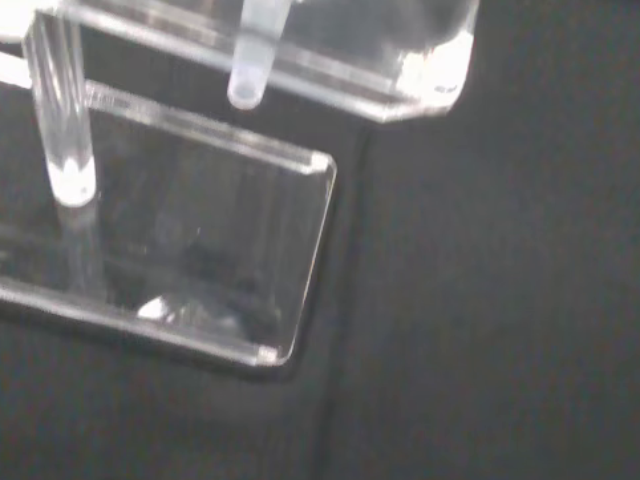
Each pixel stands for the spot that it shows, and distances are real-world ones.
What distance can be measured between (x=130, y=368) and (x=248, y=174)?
9.4 cm

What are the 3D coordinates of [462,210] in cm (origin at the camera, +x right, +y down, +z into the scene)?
(6.4, -1.3, 36.4)

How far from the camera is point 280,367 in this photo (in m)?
0.318

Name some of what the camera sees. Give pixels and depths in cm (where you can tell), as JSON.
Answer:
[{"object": "clear post", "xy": [59, 120]}, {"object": "funnel stem", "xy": [255, 52], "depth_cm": 15.5}]

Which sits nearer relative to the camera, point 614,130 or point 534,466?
point 534,466

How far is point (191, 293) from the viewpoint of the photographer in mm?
320

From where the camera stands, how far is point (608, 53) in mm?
418

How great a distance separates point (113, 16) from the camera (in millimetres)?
154

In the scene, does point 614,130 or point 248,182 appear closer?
point 248,182

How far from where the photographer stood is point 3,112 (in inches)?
13.05

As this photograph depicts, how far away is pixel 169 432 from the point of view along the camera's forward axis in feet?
0.987

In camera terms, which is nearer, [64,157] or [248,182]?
[64,157]

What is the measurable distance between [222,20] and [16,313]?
0.189m

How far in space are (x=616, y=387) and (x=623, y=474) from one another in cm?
3.6

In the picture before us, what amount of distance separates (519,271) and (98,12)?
0.249 m

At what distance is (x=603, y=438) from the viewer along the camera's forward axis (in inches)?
13.31

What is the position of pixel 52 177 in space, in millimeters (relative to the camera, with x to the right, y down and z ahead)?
(-97, -23, 298)

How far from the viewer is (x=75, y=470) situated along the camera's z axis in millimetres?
289
